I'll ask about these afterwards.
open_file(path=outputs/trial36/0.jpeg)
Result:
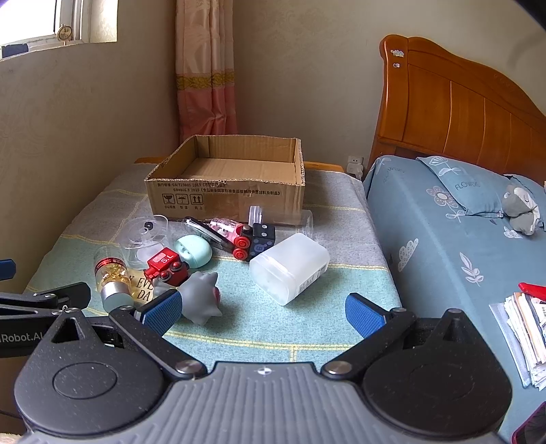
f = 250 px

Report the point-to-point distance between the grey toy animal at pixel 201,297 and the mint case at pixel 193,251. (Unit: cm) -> Around 9.3 centimetres, point to point.
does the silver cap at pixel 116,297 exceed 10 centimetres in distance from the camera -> Yes
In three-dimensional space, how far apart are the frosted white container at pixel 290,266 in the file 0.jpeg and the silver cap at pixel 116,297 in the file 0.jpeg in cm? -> Just about 20.3 centimetres.
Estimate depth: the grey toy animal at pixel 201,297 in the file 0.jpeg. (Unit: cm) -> Approximately 25.3 centimetres.
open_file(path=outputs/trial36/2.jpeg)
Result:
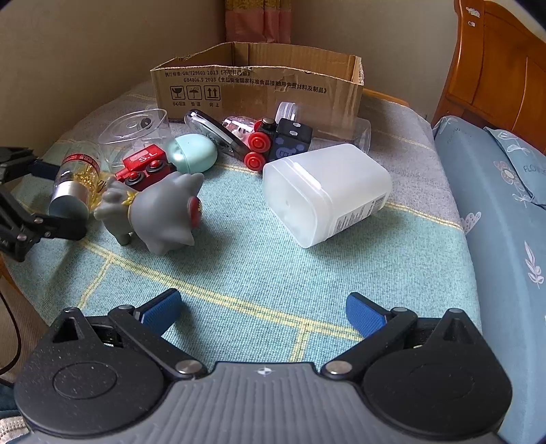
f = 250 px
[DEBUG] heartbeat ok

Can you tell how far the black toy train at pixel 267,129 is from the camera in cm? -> Close to 19.6 centimetres.
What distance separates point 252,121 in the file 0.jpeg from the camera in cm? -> 120.7 centimetres from the camera.
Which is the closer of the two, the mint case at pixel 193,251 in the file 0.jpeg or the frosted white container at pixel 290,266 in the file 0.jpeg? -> Should be the frosted white container.
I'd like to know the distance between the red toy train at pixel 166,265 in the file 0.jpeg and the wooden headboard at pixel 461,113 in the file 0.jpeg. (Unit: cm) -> The distance is about 139.3 centimetres.
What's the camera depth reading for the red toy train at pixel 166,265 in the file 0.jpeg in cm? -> Around 29.9 centimetres.
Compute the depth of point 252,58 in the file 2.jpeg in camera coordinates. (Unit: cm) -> The depth is 41.4 centimetres.
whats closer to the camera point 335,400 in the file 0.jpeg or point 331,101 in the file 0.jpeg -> point 335,400 in the file 0.jpeg
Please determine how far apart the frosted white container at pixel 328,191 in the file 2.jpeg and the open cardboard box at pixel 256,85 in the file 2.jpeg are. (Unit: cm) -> I get 16.3 centimetres.
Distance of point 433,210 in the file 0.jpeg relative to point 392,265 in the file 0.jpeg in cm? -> Estimated: 24.1 centimetres.
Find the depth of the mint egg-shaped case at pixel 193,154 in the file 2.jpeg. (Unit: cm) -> It's 21.5 centimetres away.
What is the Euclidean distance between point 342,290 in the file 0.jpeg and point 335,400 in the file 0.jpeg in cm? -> approx 28.6 centimetres
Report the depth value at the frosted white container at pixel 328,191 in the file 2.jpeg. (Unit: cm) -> 15.5 centimetres or so.
